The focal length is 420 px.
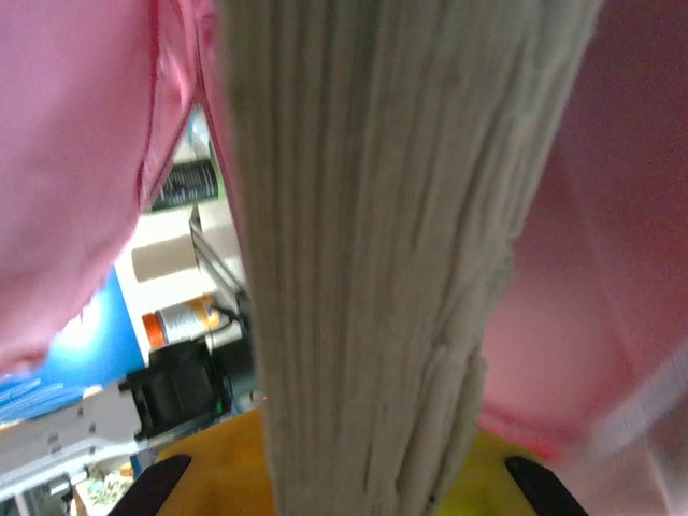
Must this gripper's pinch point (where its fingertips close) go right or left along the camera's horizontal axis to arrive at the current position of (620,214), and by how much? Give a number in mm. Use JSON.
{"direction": "right", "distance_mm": 82}

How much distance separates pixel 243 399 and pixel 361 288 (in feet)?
1.427

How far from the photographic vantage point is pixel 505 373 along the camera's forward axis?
0.187 m

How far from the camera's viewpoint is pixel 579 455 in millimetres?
166

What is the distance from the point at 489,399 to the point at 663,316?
93 mm

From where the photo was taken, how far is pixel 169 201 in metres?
0.440

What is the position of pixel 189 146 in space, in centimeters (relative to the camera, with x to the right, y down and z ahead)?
(-17.6, -12.8, 48.9)

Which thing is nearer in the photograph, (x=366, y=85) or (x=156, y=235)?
(x=366, y=85)

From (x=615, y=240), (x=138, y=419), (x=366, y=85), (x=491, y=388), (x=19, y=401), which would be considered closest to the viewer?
(x=366, y=85)

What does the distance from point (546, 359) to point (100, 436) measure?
0.370m

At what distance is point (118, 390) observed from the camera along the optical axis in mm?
380

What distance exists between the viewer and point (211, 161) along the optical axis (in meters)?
0.466

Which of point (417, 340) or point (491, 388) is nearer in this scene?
point (417, 340)

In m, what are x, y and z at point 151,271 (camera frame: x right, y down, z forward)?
(-0.314, 0.025, 0.695)

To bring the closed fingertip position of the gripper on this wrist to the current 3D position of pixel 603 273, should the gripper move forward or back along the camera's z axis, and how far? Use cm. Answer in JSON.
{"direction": "forward", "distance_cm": 4.2}

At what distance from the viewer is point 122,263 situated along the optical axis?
2.165 feet

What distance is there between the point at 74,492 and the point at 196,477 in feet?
3.428

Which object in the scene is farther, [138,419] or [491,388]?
[138,419]

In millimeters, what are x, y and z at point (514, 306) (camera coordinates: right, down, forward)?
(71, 21, 171)

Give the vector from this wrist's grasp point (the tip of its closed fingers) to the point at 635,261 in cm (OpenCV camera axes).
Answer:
(8.8, -3.3, 3.2)

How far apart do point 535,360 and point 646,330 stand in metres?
0.048

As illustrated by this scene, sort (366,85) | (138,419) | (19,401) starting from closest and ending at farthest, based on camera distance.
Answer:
(366,85) → (138,419) → (19,401)

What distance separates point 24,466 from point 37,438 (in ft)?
0.070

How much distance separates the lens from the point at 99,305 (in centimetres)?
65.3

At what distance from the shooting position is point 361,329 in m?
0.056

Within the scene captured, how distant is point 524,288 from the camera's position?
0.164 m

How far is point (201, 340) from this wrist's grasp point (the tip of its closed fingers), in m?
0.381
